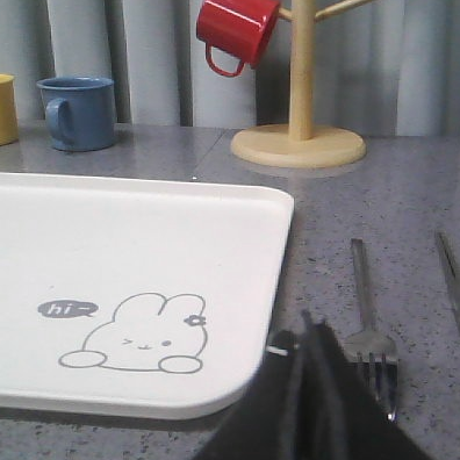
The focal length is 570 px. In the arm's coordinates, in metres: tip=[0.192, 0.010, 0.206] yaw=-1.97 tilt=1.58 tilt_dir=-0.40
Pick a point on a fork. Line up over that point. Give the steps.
Fork: at (367, 321)
Where the gripper would land: below the picture
Gap right in the picture ~ 0.036 m
Gap up in the picture ~ 0.174 m
Picture right, in the arm's axes = (cos(yaw), sin(yaw)) = (cos(-1.97), sin(-1.97)) = (-0.389, -0.921)
Picture up, in the arm's axes = (-sin(yaw), cos(yaw)) = (0.921, -0.389)
Move = gap right * picture right + gap up * picture up = 0.036 * (-0.389, -0.921) + 0.174 * (0.921, -0.389) = (0.146, -0.101) m
New position = tip + move = (0.192, 0.010) + (0.146, -0.101) = (0.338, -0.091) m
Length of the move = sqrt(0.146**2 + (-0.101)**2) = 0.178 m
Lined up before the move (within 0.02 m)? 0.178 >= 0.02, so no
